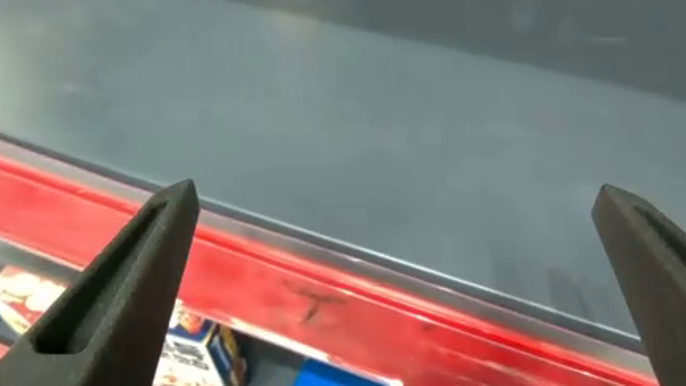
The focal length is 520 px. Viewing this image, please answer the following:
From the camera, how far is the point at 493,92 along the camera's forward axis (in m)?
0.233

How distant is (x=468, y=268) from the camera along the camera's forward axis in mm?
173

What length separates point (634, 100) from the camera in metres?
0.230

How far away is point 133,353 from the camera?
87mm

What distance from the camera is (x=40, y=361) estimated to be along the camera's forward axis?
0.074m

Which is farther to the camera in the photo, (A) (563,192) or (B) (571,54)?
(B) (571,54)

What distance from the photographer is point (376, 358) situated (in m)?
0.185

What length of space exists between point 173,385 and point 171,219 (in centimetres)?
45.8

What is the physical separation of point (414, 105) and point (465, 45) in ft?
0.180

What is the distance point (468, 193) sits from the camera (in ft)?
0.637

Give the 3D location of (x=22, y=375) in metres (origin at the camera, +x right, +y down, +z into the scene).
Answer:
(-0.044, 0.025, 0.071)

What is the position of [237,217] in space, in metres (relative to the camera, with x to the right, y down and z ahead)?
(-0.038, 0.009, 0.189)

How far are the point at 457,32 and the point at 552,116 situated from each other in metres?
0.073

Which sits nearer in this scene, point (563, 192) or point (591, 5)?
point (563, 192)

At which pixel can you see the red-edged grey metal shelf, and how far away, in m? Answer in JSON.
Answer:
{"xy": [493, 136], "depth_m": 0.213}

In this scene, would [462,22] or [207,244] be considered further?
[462,22]

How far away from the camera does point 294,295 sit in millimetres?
181

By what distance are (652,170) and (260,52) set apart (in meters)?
0.180
